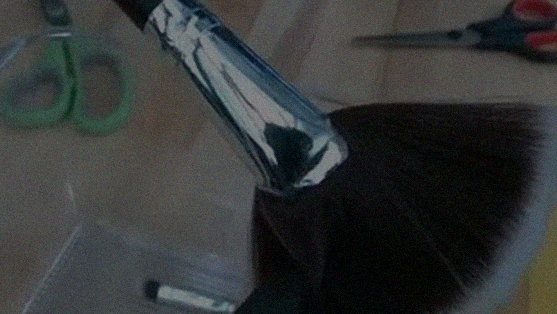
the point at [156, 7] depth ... 0.108 m
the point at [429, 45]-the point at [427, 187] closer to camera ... the point at [427, 187]
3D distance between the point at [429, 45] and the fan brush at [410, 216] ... 0.339 m
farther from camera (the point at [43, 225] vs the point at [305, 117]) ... the point at [43, 225]
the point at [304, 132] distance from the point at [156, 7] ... 0.037 m
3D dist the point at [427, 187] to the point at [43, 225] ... 0.218 m
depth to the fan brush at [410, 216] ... 0.105 m
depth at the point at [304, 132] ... 0.107 m
